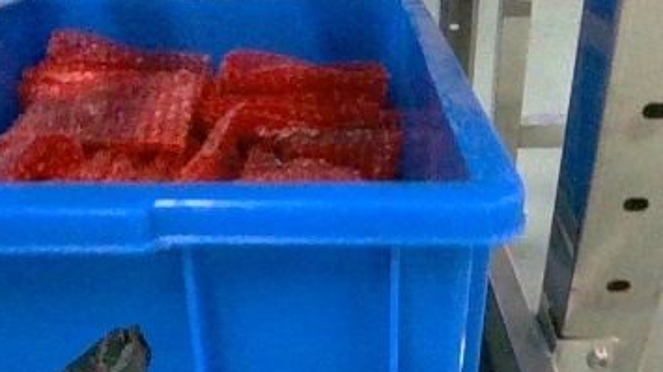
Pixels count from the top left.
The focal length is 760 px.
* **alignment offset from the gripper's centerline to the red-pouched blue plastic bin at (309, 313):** left 1.3 in, down 3.5 in
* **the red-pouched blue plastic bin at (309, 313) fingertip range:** 6.0 in
